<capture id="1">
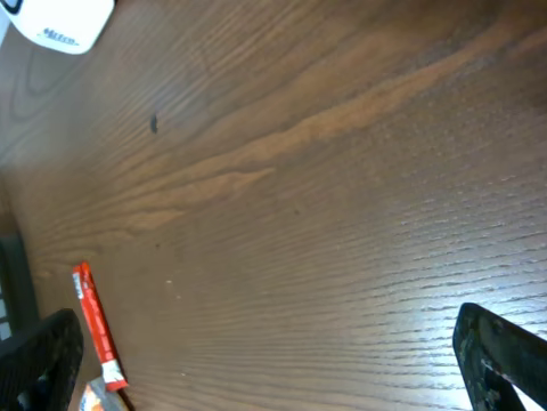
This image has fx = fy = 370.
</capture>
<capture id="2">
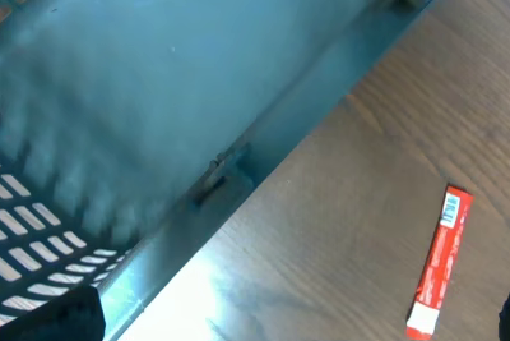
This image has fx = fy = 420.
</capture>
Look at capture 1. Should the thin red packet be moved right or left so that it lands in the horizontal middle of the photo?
right
